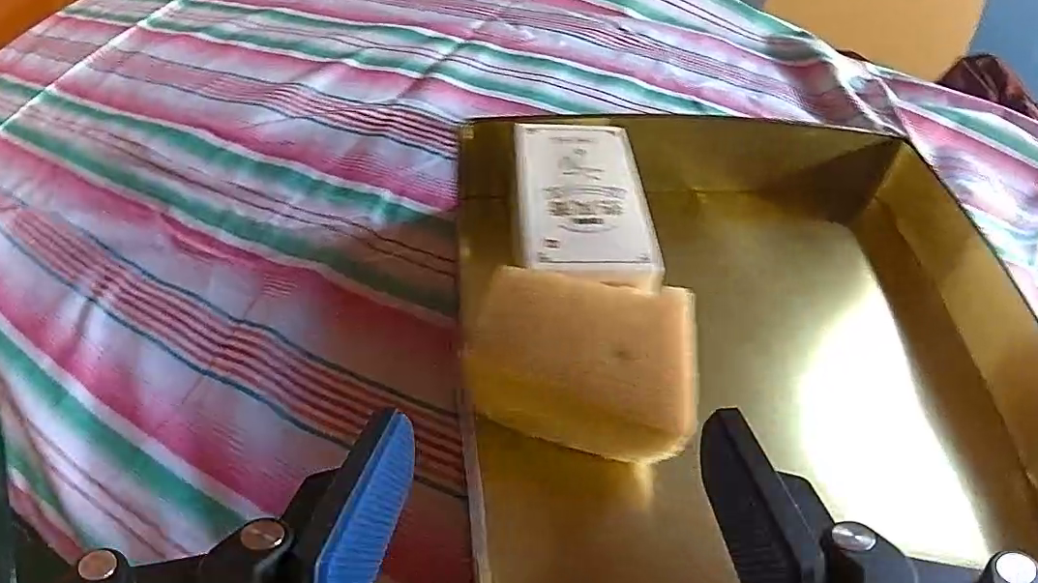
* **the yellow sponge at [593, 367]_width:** 7.7 centimetres.
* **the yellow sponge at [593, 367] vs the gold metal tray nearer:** The yellow sponge.
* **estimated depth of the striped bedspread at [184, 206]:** 28.5 centimetres.
